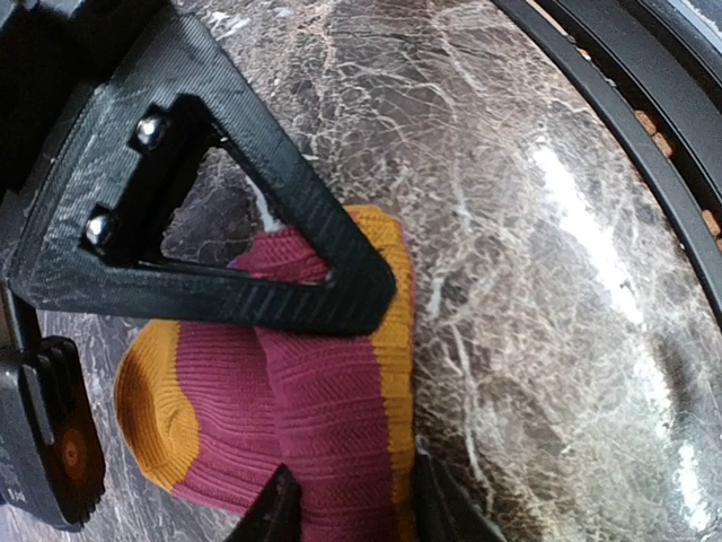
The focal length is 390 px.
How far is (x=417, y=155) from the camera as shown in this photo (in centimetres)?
11.5

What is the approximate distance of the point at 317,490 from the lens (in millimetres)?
73

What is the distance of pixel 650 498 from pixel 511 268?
2.98 inches

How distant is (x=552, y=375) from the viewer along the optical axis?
0.087 m

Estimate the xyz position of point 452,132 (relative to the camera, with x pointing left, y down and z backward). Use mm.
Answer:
(-31, -43, -111)

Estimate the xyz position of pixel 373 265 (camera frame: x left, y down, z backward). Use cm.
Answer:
(-0.5, -0.1, -8.6)

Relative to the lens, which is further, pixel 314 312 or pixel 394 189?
pixel 394 189

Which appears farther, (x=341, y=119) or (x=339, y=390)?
(x=341, y=119)

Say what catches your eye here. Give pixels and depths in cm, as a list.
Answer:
- sock (305, 418): 7.9 cm

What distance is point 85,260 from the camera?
0.061 m

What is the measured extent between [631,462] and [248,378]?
0.346 feet

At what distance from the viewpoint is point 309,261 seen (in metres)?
0.084

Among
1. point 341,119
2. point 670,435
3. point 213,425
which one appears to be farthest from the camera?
point 341,119

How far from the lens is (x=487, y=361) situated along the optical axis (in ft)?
0.312

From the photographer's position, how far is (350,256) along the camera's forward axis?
0.274ft

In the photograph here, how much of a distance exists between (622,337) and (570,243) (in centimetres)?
2.8

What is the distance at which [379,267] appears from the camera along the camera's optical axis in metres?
0.087

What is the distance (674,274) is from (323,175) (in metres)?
0.112
